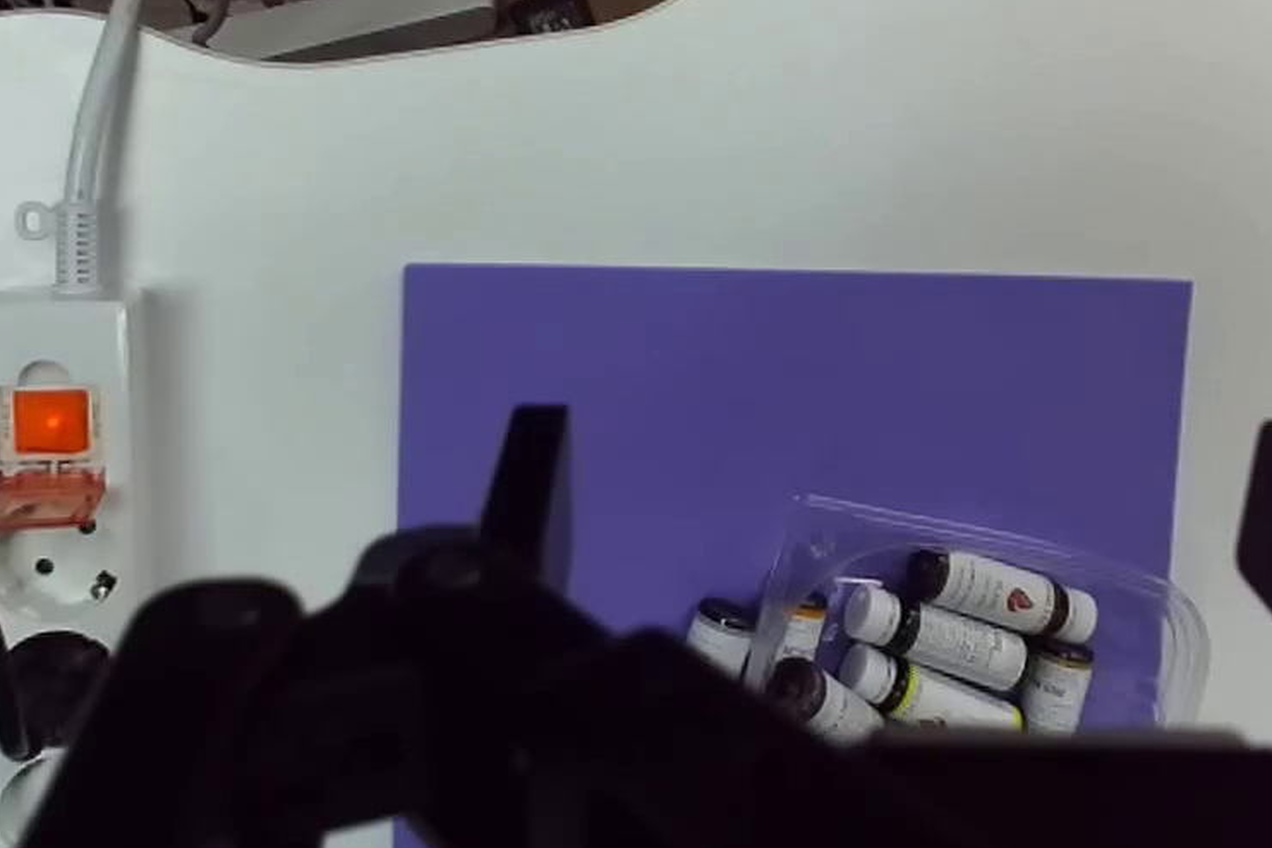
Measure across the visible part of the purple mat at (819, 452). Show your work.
Real size ≈ 32.2 cm
Opposite edges: (400, 444), (1174, 459)
Size in the image = √((1174 − 400)² + (459 − 444)²) = 774 px
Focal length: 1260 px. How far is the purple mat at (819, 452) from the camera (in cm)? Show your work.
Depth = focal length × real size / size in the image = 1260 × 32.2 / 774 = 52.4 cm
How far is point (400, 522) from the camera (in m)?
0.465
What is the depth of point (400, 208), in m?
0.452
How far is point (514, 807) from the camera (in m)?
0.102
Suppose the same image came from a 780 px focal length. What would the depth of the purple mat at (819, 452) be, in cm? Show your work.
Depth = focal length × real size / size in the image = 780 × 32.2 / 774 = 32.4 cm
